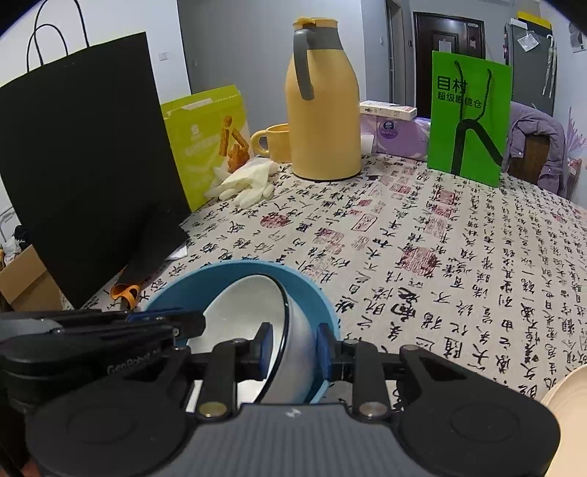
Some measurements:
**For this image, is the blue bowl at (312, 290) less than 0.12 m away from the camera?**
no

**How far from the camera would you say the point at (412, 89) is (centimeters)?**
approximately 342.7 cm

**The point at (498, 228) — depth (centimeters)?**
approximately 34.7 cm

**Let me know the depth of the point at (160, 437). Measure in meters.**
approximately 0.043 m

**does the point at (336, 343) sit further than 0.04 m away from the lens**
yes

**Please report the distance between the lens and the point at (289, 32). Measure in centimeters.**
approximately 217.8 cm

